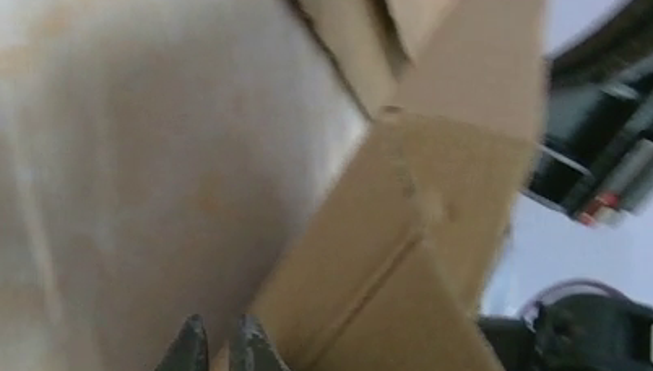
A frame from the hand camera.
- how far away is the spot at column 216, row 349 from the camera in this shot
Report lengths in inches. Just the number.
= 4.6
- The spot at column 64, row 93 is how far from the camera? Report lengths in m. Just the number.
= 0.212
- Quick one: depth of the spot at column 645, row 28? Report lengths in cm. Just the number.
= 33.2
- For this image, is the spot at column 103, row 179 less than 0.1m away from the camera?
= no
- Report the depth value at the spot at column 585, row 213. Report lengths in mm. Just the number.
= 355
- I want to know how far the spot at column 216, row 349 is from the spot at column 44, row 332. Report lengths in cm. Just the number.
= 11.0
